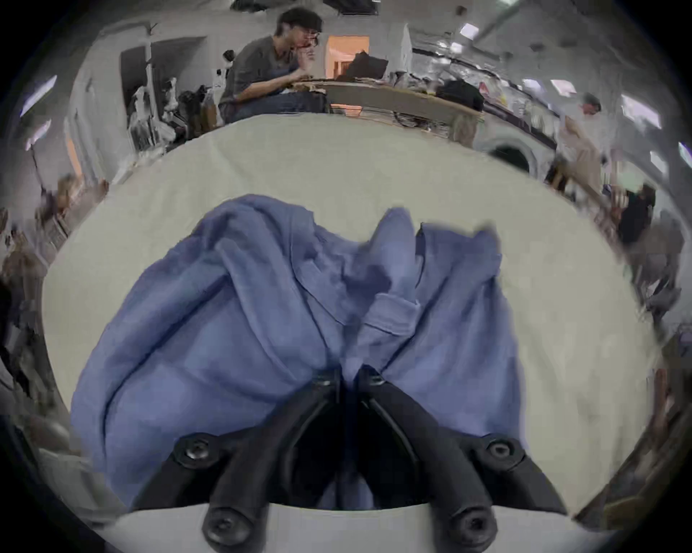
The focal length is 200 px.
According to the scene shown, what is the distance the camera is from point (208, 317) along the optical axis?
111 mm

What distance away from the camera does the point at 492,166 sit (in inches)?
19.27

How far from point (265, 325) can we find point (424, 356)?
0.094 metres

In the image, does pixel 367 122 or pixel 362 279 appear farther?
pixel 367 122

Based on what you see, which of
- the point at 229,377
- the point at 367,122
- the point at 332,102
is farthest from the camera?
the point at 332,102

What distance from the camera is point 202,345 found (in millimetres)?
101

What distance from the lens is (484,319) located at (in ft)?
0.417

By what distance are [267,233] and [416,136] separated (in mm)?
654

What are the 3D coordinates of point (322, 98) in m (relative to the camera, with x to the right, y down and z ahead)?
(-0.139, -1.044, 0.891)

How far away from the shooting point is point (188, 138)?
153.7 centimetres

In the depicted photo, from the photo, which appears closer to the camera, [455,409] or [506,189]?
[455,409]

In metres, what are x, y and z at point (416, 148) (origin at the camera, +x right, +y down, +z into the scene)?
(0.169, -0.312, 0.414)

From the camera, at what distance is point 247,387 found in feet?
0.310

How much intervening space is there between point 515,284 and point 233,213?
26.3 centimetres

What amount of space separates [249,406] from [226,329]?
0.048 m

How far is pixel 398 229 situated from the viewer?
12.4cm

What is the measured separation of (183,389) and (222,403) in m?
0.029

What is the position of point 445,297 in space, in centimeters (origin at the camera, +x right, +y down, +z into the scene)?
(6.7, 1.4, 12.8)

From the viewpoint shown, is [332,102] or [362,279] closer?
[362,279]

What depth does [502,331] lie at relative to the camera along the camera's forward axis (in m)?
0.120

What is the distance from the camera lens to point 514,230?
233 millimetres

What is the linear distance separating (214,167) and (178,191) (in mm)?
79

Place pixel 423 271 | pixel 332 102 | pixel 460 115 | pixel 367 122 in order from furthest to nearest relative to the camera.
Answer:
pixel 332 102
pixel 460 115
pixel 367 122
pixel 423 271
